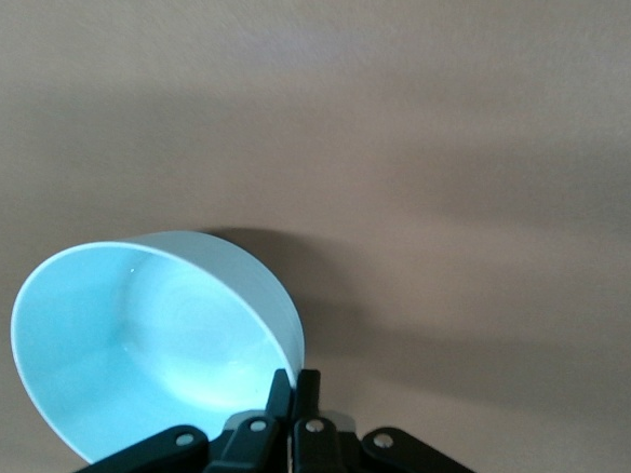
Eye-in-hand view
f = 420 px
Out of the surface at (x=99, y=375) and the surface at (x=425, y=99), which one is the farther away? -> surface at (x=99, y=375)
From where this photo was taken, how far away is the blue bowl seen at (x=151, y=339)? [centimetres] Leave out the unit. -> 20.0
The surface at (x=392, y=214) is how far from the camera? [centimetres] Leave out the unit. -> 17.6
